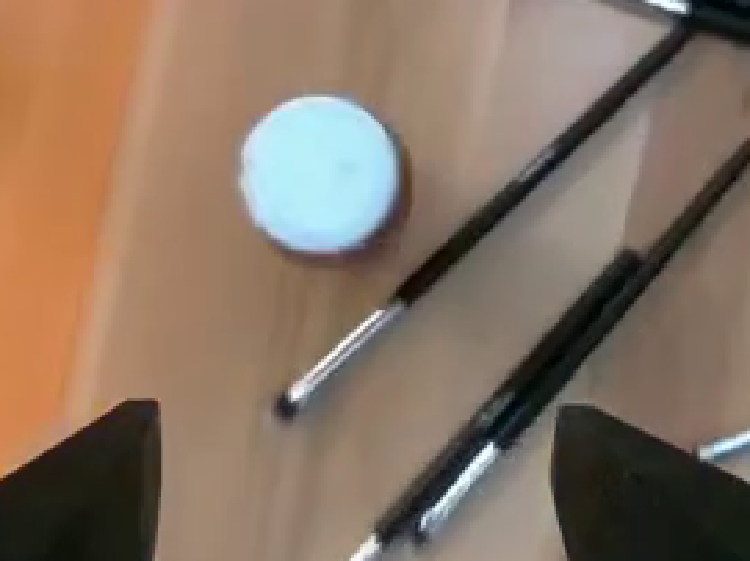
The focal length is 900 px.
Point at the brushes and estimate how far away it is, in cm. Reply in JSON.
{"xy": [549, 327], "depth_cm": 24.4}
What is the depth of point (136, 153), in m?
0.258
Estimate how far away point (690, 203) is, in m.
0.238
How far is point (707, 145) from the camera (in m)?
0.237
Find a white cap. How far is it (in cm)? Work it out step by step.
Position in the image: (322, 175)
Edge pixels: (239, 176), (405, 176)
Apparent size = 405 − 239 = 166 px
True size ≈ 2.8 cm
Distance from the camera = focal length × true size ÷ apparent size = 900 × 2.8 ÷ 166 = 15.2 cm
